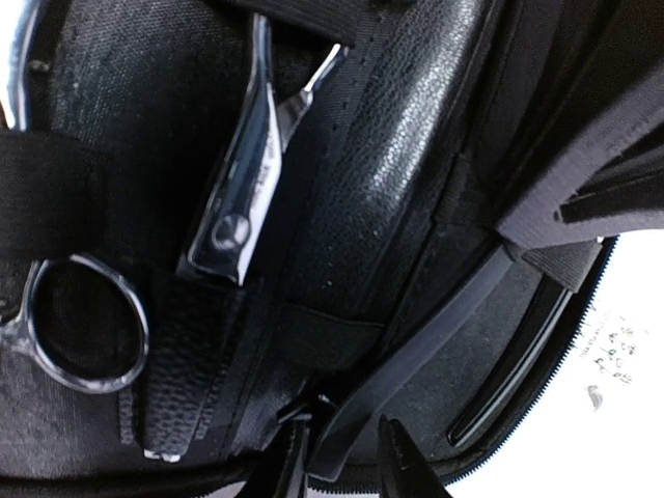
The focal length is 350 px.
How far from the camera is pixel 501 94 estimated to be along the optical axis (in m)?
0.077

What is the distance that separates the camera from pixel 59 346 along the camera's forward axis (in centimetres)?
5.0

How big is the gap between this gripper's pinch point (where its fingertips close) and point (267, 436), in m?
0.025

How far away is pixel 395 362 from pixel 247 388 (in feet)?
0.133

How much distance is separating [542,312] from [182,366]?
0.412 ft

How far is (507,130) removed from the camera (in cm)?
7.5

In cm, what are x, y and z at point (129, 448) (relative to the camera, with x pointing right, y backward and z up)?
(-5.5, -7.1, -5.3)

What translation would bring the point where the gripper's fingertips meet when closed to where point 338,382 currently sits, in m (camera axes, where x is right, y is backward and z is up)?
(-0.001, -0.002, 0.016)

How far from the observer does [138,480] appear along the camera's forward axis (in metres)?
0.075

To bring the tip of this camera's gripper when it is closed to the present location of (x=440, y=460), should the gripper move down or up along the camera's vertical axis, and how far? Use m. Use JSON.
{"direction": "down", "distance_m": 0.044}

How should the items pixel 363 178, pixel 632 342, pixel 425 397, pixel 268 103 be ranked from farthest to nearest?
pixel 632 342 > pixel 425 397 > pixel 363 178 > pixel 268 103

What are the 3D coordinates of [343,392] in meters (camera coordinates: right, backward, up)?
(0.002, -0.089, -0.039)

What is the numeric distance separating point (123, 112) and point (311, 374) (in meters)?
0.079

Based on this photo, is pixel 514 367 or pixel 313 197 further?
pixel 514 367

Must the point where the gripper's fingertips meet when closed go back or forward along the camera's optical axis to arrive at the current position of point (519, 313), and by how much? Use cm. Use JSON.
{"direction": "forward", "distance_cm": 2.9}

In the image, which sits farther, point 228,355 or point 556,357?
point 556,357

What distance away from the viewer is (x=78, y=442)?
62mm

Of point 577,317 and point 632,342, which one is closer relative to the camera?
point 577,317

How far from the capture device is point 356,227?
0.082 m

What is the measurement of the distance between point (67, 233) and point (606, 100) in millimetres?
87

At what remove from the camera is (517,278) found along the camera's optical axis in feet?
0.366

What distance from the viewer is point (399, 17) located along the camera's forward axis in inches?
2.49

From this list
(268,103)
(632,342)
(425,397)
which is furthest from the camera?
(632,342)

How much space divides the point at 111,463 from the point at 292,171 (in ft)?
0.297

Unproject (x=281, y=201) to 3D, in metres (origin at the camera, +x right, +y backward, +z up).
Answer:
(-0.011, -0.070, 0.009)

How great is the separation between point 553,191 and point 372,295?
2.05 inches

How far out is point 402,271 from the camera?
9.4cm
